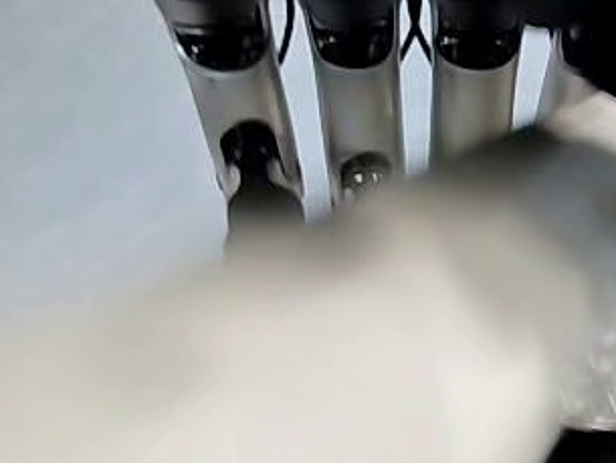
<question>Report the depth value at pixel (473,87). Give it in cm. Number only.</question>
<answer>10.6</answer>
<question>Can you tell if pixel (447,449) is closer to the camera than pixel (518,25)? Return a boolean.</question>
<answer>True</answer>
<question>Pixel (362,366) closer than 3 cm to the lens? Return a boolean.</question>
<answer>False</answer>
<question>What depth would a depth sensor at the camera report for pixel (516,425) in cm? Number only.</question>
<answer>6.8</answer>
